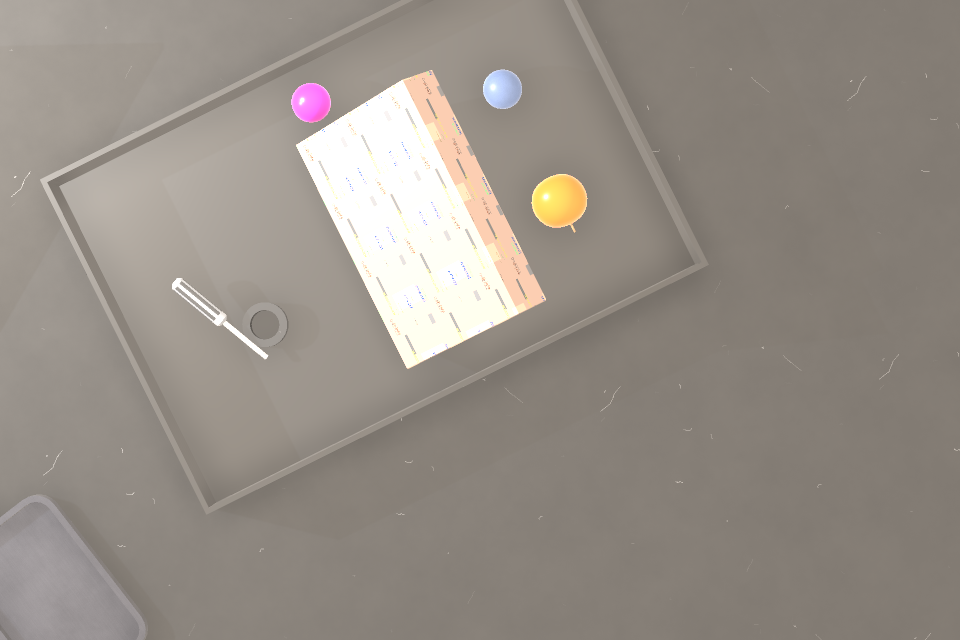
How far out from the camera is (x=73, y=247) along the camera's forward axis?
2467mm

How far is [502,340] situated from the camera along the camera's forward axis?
8.334ft

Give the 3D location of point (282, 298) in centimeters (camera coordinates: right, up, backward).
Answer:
(-21.7, 2.4, -254.0)

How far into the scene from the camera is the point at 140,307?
253.9 cm

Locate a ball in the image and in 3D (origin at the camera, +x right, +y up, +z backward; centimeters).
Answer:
(311, 102), at (-18.2, 23.5, -249.8)

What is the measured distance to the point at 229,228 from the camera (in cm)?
254.0

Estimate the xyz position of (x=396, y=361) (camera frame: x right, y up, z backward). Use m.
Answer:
(-0.092, -0.046, -2.540)

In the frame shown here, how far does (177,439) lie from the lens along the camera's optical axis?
8.151 ft

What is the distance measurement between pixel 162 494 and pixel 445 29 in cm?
59.9

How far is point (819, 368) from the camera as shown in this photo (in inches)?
100.16

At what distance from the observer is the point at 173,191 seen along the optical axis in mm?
2540

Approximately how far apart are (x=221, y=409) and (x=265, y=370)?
6.5 cm

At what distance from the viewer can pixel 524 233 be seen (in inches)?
100.03

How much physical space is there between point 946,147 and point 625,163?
1.164 ft

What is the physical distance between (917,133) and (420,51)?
55.5cm
